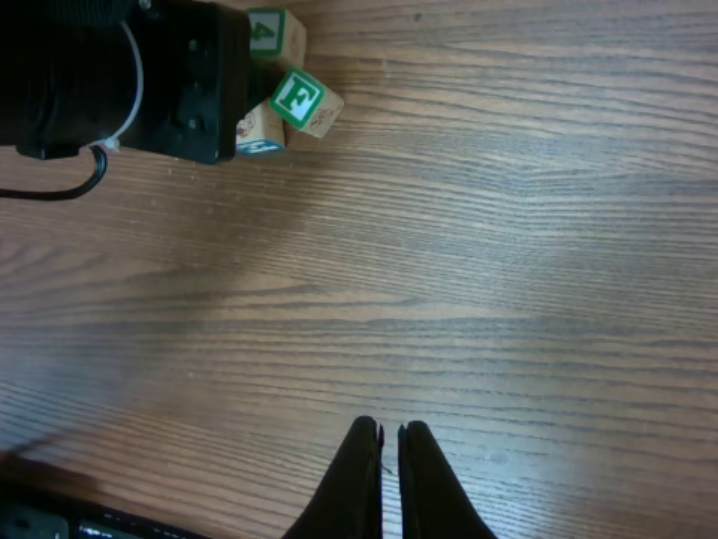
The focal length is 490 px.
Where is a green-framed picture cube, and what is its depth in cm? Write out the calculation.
Position in the image: (305, 102)
Edge pixels: (278, 85), (332, 121)
Size in pixels = √((332 - 278)² + (121 - 85)²) = 65 px
Real size ≈ 3.9 cm
Depth = focal length × real size / size in pixels = 490 × 3.9 / 65 = 29.4 cm
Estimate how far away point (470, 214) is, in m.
0.306
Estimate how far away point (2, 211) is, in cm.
40.5
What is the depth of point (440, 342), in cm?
31.5
